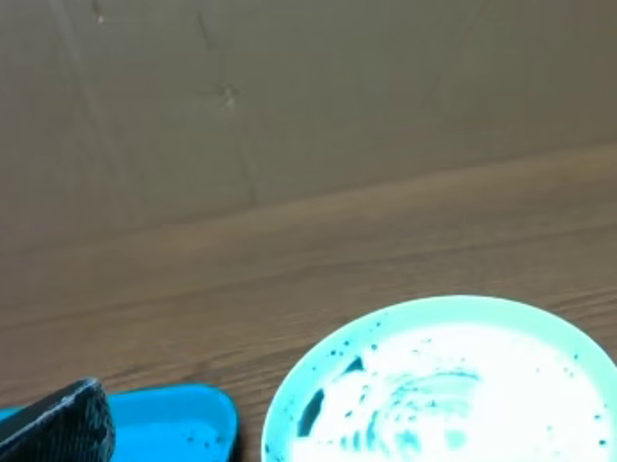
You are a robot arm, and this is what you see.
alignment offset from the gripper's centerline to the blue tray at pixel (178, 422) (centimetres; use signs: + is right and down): -13.1, 20.6
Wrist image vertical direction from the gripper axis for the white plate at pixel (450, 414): down
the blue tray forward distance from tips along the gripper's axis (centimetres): 19.8
